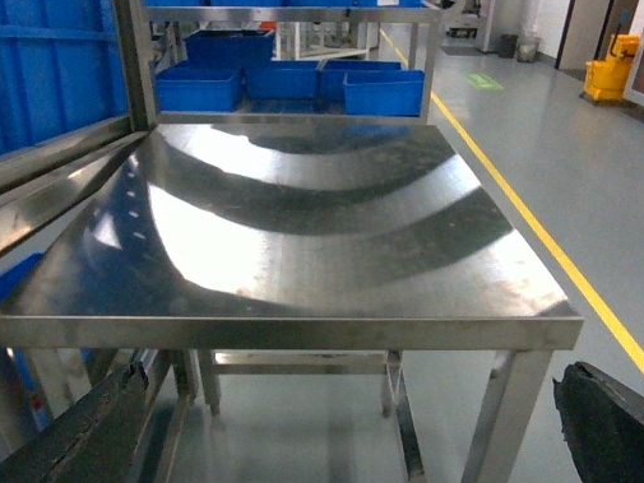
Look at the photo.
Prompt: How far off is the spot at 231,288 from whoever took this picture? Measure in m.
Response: 0.500 m.

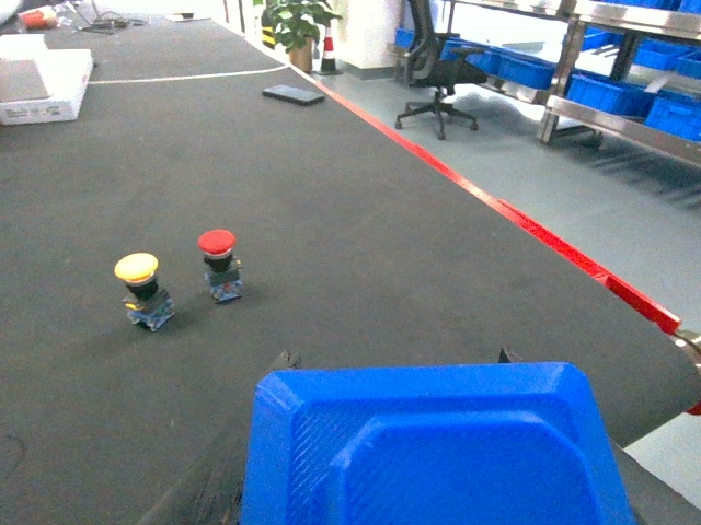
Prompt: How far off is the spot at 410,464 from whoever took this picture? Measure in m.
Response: 0.061 m.

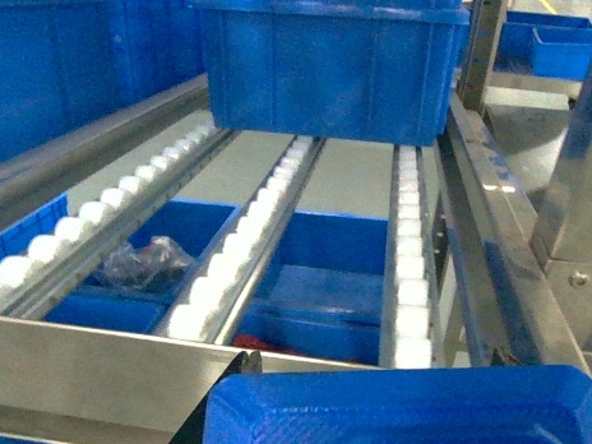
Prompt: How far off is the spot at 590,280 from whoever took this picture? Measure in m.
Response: 0.345 m.

